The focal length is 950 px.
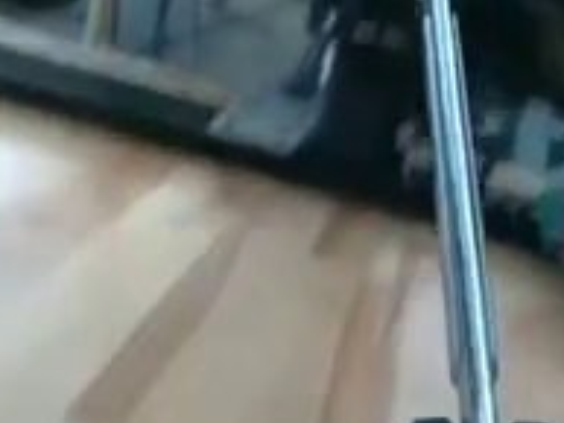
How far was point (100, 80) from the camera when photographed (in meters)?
0.614

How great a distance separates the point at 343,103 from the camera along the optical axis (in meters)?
0.538

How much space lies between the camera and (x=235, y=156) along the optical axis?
0.556 meters

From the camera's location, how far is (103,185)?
0.490 m

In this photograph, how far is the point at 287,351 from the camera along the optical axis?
36.5 centimetres

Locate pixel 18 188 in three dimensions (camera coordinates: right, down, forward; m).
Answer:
(-0.120, -0.009, 0.461)

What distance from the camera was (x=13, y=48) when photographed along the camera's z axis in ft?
2.086

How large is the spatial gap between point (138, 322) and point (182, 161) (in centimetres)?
20.4

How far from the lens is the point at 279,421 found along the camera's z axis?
1.033 feet

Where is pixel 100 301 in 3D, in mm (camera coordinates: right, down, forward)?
(-68, 35, 369)

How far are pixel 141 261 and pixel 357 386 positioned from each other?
117mm

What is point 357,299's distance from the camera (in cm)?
42.4

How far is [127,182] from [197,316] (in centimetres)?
14.5

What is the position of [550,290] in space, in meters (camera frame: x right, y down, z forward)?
(0.143, 0.042, 0.489)

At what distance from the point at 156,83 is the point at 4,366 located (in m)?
0.347

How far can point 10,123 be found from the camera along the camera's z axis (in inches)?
21.41
